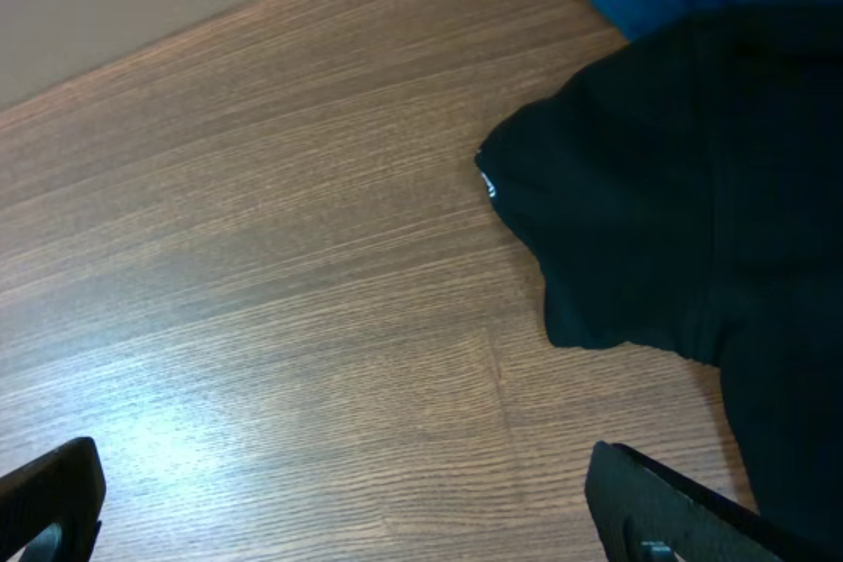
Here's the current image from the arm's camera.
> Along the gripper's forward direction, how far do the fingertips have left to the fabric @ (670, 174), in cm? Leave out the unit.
18.7
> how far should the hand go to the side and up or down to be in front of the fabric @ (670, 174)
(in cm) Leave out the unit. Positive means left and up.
[-16.0, 1.3]
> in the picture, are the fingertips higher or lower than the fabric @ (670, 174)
lower
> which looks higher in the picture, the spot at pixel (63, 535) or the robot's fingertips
the robot's fingertips
